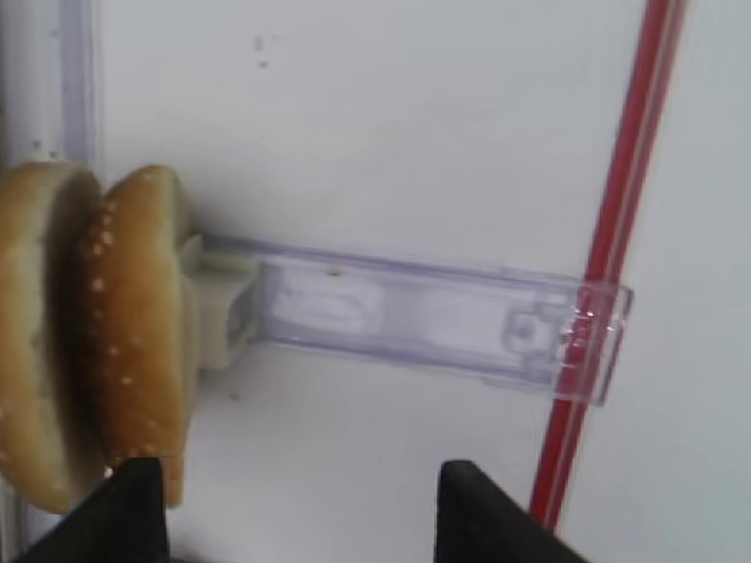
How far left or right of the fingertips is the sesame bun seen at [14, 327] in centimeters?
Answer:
left by 5.6
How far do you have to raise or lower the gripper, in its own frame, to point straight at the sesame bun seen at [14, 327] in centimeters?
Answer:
up by 2.3
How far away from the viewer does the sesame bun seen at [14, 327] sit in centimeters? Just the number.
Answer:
13.7
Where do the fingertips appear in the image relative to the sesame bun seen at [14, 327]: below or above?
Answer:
below
